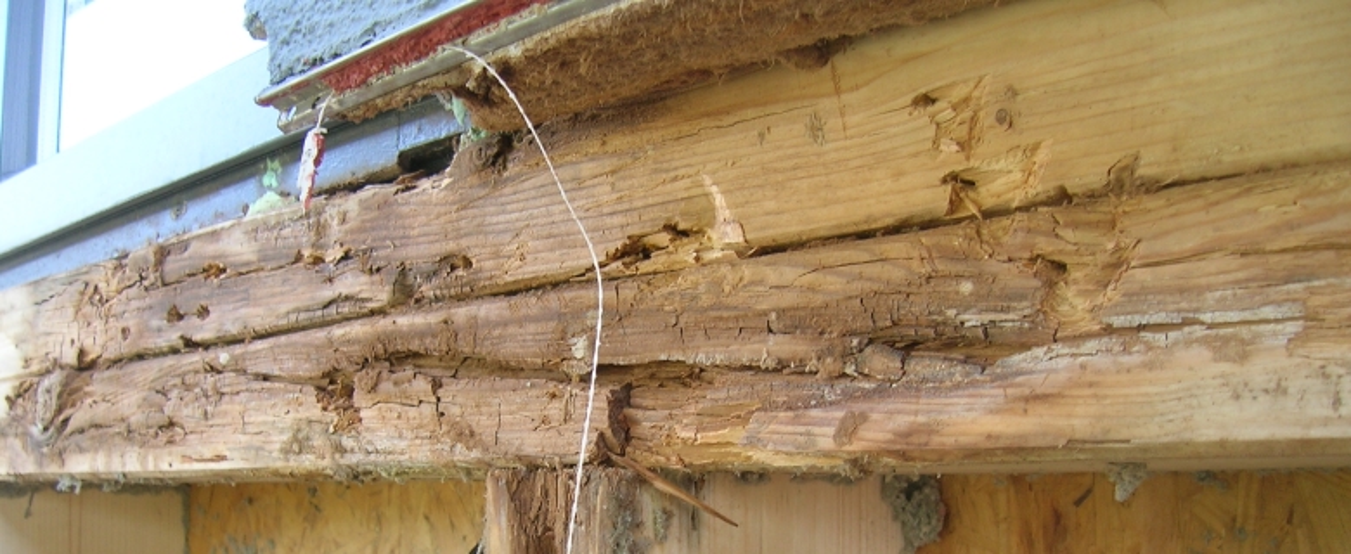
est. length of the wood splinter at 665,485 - 2 inches.
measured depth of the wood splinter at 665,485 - 13 inches.
